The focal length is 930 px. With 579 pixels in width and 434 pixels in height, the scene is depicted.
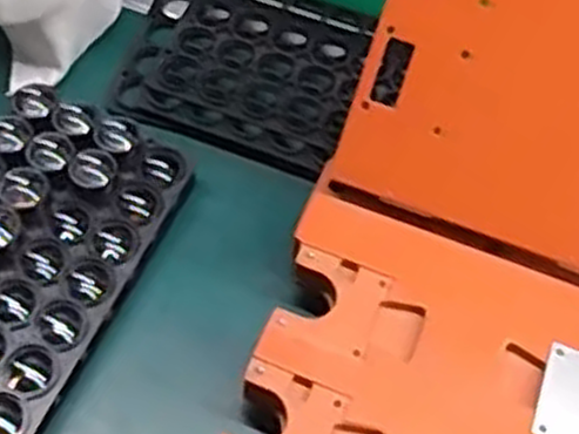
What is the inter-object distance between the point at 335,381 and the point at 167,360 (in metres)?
0.083

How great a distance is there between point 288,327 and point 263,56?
6.89 inches

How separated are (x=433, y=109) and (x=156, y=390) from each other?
17.6 centimetres

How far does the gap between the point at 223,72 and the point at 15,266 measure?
158mm

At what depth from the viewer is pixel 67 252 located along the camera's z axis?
0.436 meters

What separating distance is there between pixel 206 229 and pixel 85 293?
0.071m

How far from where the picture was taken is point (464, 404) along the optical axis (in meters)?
0.400

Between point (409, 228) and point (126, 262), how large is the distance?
0.435ft

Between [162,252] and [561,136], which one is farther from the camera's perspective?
[162,252]

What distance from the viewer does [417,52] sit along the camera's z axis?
16.21 inches

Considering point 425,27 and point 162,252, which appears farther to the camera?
point 162,252

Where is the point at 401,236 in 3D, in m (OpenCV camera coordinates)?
(0.051, 0.008, 0.439)

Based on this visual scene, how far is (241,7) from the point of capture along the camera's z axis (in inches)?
20.91

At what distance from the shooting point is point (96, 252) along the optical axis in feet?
1.443

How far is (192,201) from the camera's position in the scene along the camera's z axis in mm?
476

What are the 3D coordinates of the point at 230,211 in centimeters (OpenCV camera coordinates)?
(-3.0, -0.3, 47.2)

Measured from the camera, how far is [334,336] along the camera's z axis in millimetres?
410

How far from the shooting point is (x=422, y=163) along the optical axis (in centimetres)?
42.6

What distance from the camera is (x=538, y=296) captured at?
1.406 ft

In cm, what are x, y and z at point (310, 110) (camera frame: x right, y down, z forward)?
(1.1, -5.7, 49.6)
